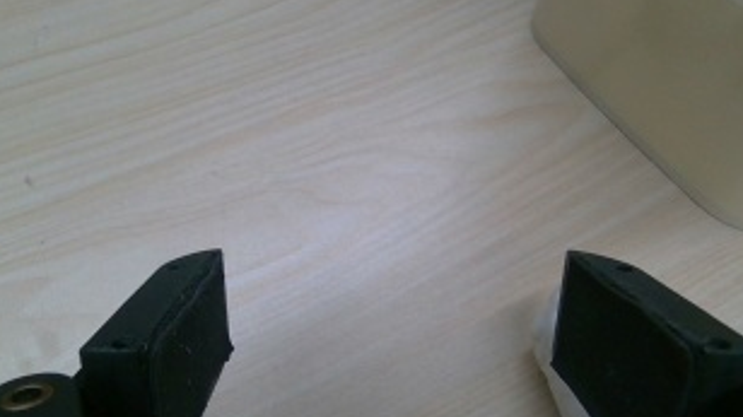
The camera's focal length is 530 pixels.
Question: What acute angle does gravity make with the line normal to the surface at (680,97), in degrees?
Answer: 86 deg

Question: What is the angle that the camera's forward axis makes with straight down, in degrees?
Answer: 34 deg

